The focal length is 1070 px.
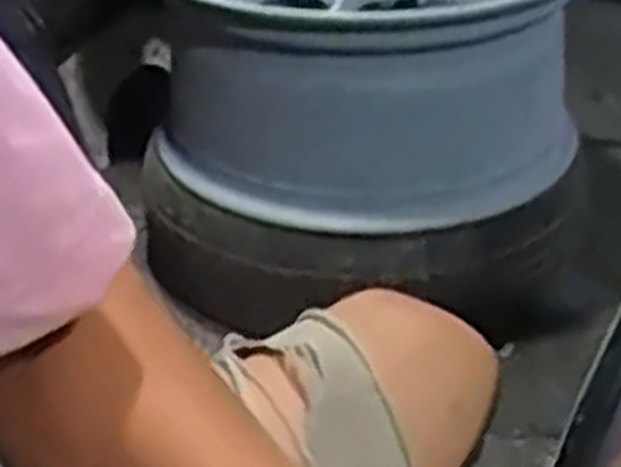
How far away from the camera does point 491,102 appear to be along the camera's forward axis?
1.24 metres

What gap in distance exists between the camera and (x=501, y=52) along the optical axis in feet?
3.88

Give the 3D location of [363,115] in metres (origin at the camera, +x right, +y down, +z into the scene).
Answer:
(0.061, -0.135, 1.225)

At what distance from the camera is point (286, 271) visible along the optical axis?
1230 millimetres

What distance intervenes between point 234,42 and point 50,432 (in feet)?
2.87

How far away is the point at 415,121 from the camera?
122.4 cm

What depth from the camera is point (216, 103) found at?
4.012 feet

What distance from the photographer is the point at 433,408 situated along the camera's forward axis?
51.4 centimetres

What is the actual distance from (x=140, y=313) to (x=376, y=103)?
847mm

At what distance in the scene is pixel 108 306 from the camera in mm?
395

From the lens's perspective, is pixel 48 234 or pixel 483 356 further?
pixel 483 356

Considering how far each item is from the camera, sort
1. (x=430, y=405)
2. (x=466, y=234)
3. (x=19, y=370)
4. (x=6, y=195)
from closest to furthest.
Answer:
(x=6, y=195) < (x=19, y=370) < (x=430, y=405) < (x=466, y=234)

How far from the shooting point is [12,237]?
331mm

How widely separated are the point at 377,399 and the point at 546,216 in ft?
2.98

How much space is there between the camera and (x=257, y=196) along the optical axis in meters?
1.24

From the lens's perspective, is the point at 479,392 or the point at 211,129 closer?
the point at 479,392

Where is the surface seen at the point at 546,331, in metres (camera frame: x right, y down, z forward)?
(0.265, 0.110, 1.213)

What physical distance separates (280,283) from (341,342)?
0.71 meters

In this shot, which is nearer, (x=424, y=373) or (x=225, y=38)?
(x=424, y=373)

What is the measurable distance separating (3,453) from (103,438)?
0.07 m

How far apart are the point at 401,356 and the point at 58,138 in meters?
0.24

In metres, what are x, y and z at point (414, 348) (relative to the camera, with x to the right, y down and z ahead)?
(0.051, 0.056, 0.527)

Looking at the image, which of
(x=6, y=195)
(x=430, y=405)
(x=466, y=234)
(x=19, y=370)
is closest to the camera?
(x=6, y=195)
